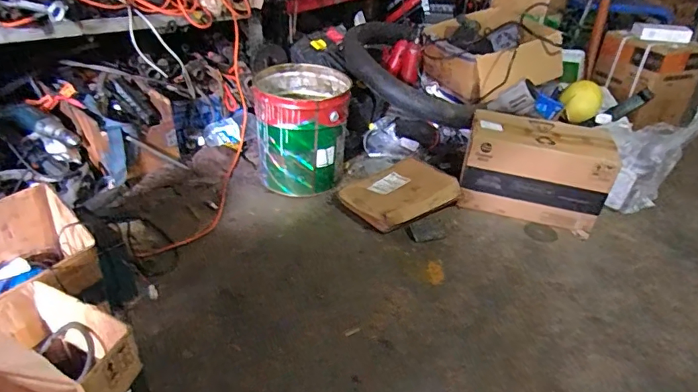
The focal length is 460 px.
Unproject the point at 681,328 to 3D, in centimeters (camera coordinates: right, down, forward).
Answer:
(74.7, 29.7, 103.7)

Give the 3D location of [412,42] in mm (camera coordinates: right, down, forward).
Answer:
(244, -584, 1758)

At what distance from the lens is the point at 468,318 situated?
107.1 cm

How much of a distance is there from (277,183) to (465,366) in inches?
31.60

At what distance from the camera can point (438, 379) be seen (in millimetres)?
930

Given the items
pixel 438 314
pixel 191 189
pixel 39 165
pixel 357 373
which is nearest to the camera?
pixel 357 373

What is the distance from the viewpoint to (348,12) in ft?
7.54

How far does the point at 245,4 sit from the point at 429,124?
2.520 feet

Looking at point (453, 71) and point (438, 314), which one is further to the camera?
point (453, 71)

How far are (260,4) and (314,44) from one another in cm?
22.9

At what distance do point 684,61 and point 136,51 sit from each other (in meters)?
2.02

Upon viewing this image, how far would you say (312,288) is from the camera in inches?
44.88

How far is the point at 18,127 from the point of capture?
4.298 ft

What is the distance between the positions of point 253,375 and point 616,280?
921mm

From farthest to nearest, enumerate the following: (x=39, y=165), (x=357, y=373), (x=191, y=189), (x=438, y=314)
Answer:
(x=191, y=189)
(x=39, y=165)
(x=438, y=314)
(x=357, y=373)

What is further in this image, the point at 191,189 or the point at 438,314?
the point at 191,189

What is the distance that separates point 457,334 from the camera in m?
1.03

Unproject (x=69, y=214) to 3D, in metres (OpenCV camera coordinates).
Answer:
(-0.557, 0.038, 0.920)

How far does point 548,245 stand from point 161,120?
4.085 feet

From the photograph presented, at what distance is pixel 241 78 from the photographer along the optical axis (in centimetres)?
165.3

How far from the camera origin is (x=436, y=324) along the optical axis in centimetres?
105.0

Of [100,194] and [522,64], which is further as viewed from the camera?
[522,64]

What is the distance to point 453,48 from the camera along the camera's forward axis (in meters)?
1.59
